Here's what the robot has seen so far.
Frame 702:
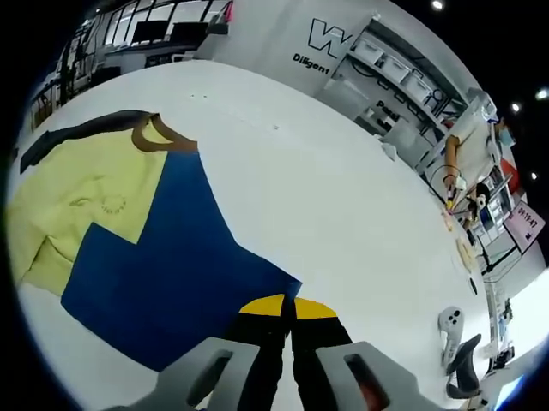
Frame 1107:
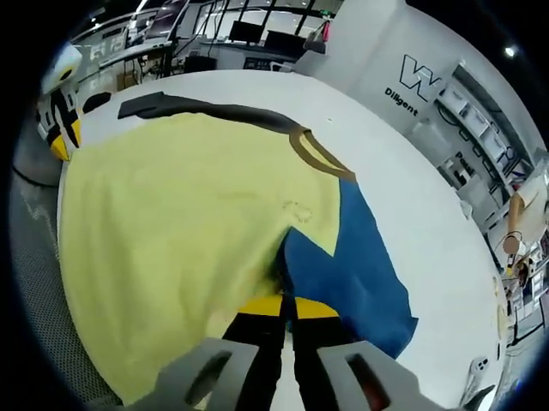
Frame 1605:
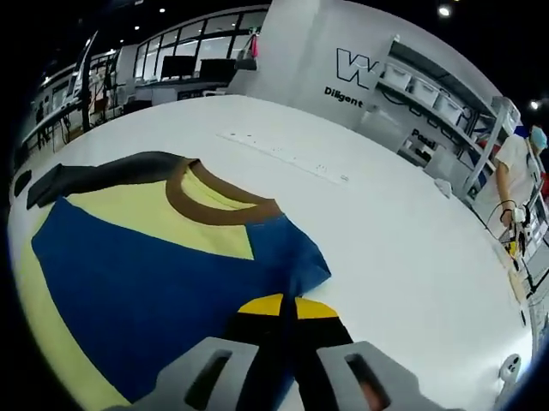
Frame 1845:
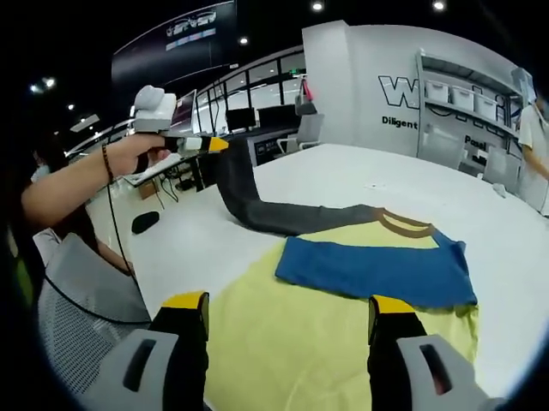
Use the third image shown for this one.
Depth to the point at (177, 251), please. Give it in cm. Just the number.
12
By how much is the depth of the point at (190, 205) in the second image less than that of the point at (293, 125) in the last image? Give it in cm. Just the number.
251
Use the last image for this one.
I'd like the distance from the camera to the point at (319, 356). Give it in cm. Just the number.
14
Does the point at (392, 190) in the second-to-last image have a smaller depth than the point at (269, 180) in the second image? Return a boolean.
False
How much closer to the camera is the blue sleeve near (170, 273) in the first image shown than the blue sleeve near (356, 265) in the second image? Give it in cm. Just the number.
6
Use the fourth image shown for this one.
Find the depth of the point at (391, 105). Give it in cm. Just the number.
188
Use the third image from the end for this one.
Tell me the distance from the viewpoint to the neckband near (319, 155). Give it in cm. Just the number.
28
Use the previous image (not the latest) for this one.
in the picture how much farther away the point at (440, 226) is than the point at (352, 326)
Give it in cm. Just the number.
18
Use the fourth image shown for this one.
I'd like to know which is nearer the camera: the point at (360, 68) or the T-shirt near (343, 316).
T-shirt near (343, 316)
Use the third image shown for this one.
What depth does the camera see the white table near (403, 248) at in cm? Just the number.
20
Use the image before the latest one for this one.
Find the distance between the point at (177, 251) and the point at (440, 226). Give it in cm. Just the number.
46
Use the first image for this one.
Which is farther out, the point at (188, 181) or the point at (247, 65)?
point at (247, 65)
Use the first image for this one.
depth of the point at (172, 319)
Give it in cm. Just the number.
10
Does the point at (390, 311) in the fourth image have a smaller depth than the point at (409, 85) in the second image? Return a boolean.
True
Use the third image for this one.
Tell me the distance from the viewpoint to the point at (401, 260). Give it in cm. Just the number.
18
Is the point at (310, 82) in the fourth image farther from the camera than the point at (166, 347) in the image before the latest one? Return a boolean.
True
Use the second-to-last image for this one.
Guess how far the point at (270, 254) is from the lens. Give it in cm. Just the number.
14
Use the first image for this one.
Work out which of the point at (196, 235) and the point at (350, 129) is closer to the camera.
point at (196, 235)
